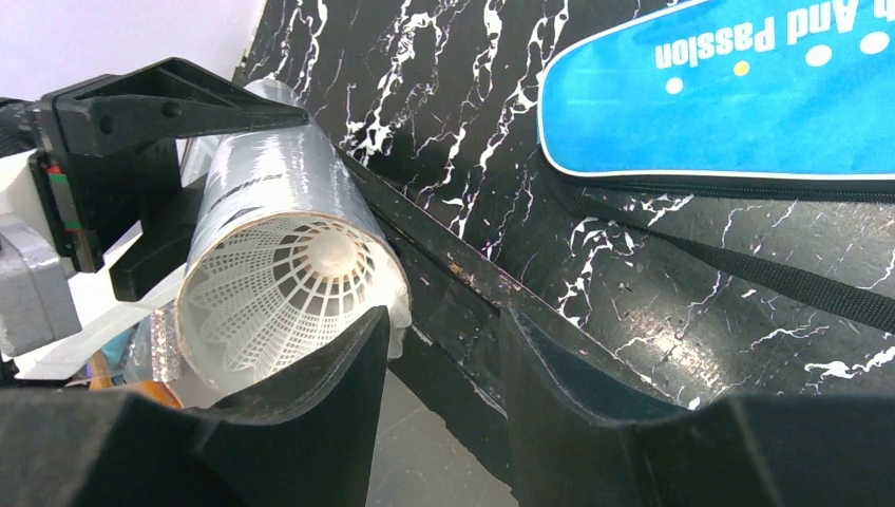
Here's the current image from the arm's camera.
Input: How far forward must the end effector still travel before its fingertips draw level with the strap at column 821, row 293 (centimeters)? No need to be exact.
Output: It's 8 centimeters.
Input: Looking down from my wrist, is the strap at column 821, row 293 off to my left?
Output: Nope.
